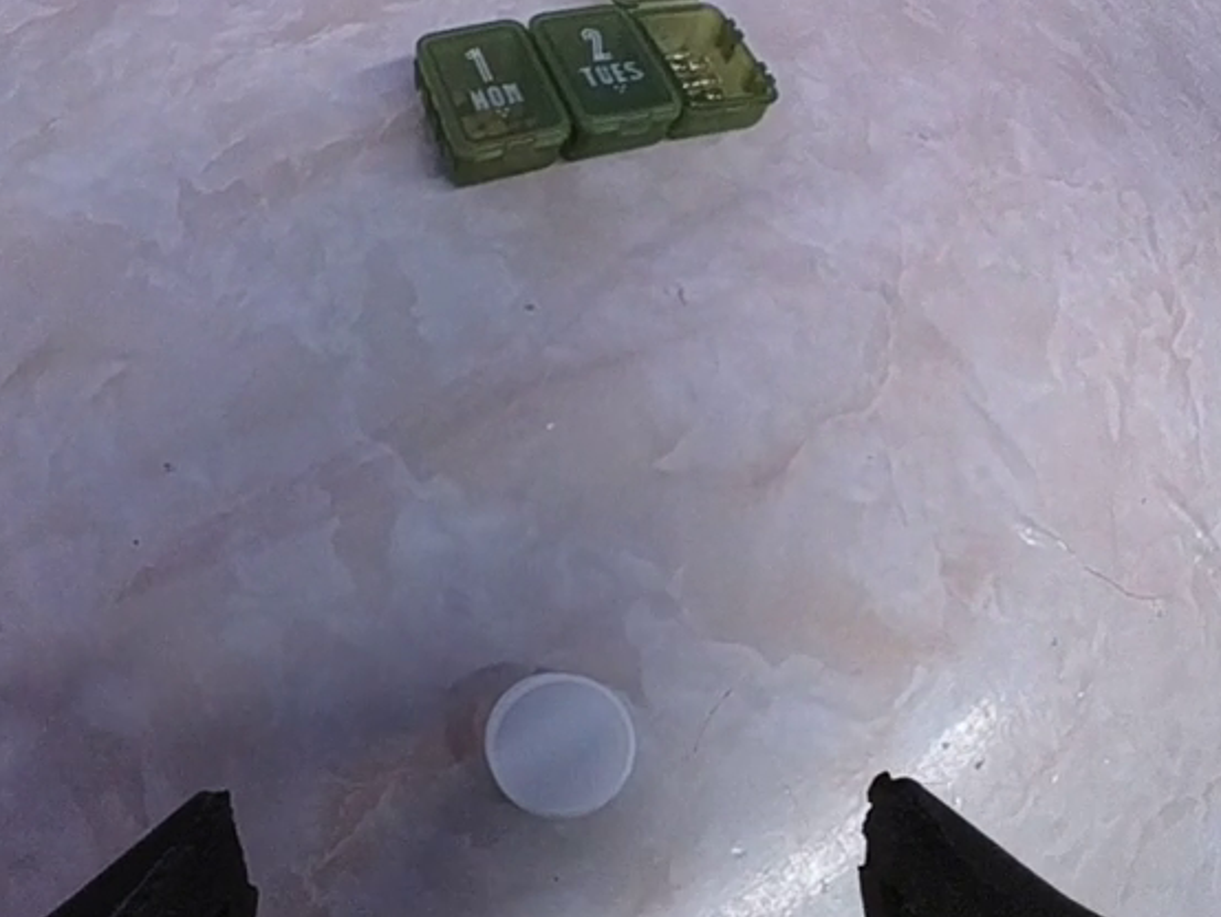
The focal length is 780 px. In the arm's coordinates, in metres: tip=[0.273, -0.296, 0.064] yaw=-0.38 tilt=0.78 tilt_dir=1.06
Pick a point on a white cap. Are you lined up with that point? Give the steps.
White cap: pixel (558, 737)
Spot straight below the gripper: (522, 794)
Gap right in the image ≈ 0.007 m
Gap up in the image ≈ 0.012 m
Image right, in the arm's axes = (cos(yaw), sin(yaw)) = (cos(-0.38), sin(-0.38)) = (0.929, -0.371)
Image up, in the arm's axes = (-sin(yaw), cos(yaw)) = (0.371, 0.929)
Move = gap right · image right + gap up · image up = 0.007 · (0.929, -0.371) + 0.012 · (0.371, 0.929) = (0.011, 0.009) m
Goal = tip + move = (0.273, -0.296) + (0.011, 0.009) = (0.284, -0.287) m
Distance to move = √(0.011² + 0.009²) = 0.014 m
Lined up (within 0.02 m)? 0.014 < 0.02, so yes
